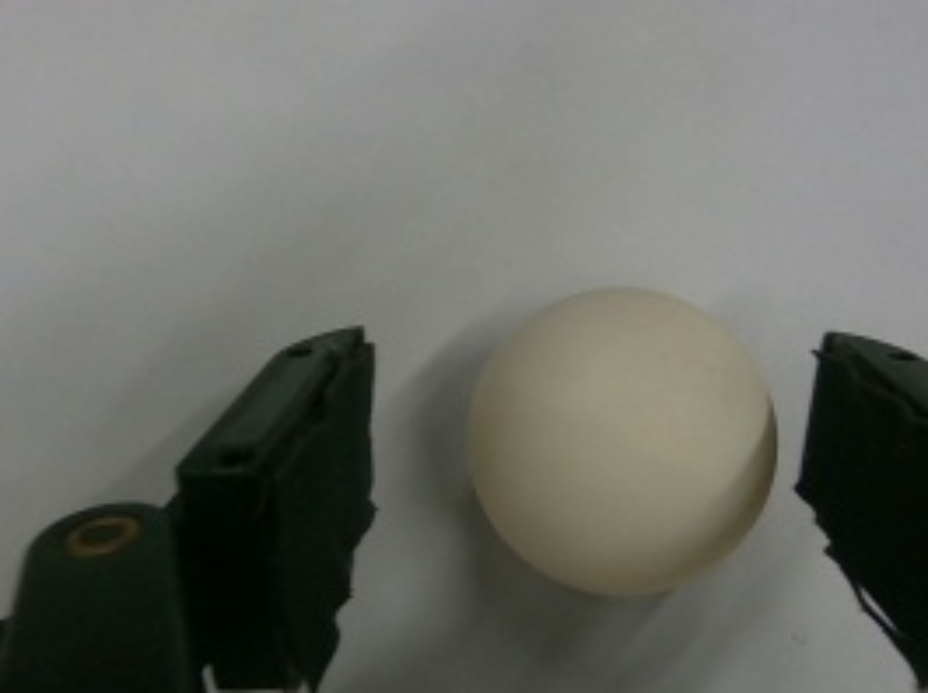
(1) how wide would u say the cream ball is
Give it in mm.
Solution: 37 millimetres
(2) What is the distance between the camera and the cream ball, in mm?
Solution: 84 millimetres
